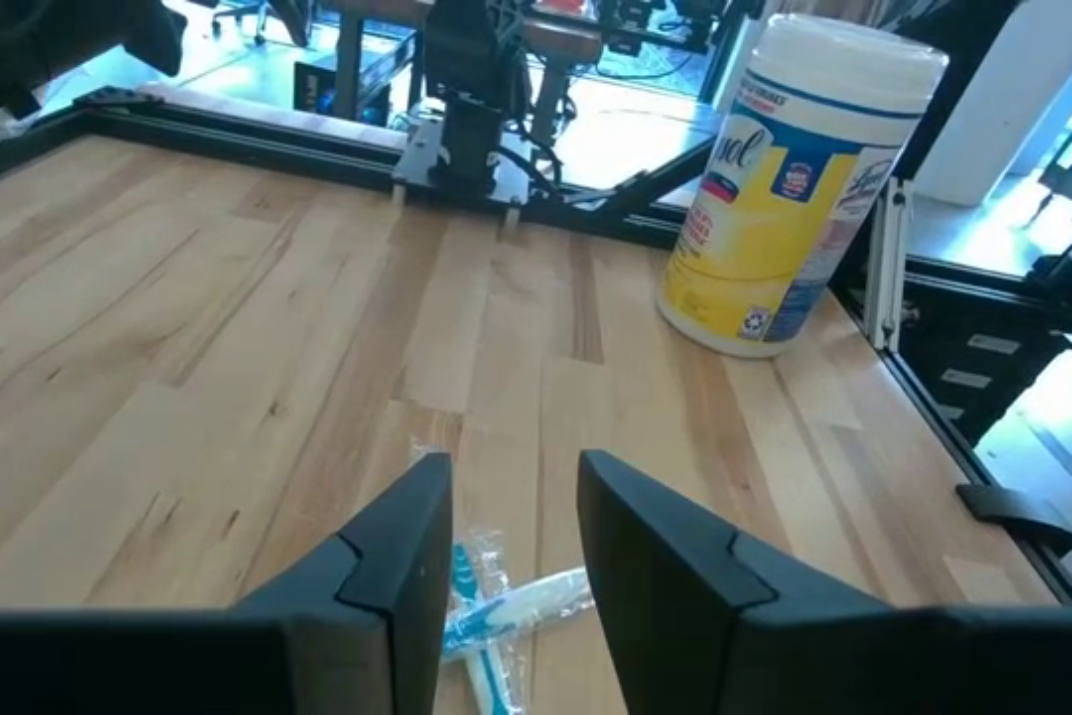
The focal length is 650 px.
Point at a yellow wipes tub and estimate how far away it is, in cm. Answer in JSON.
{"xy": [840, 80], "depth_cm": 35.8}
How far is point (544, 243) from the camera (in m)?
0.573
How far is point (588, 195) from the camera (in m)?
0.604
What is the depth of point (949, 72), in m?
0.486
